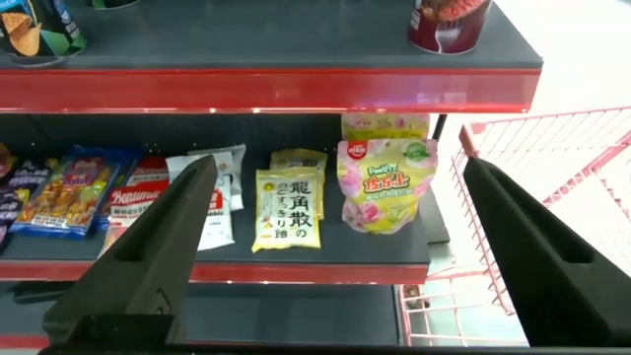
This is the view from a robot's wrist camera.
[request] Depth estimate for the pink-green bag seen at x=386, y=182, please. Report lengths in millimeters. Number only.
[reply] 589
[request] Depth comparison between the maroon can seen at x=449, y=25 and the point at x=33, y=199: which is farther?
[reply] point at x=33, y=199
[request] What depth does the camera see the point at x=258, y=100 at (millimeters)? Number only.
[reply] 305
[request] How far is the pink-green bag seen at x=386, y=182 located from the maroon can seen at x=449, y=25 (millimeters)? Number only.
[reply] 337
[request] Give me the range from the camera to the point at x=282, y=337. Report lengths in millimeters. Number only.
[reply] 918
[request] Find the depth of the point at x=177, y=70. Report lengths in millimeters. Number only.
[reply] 296
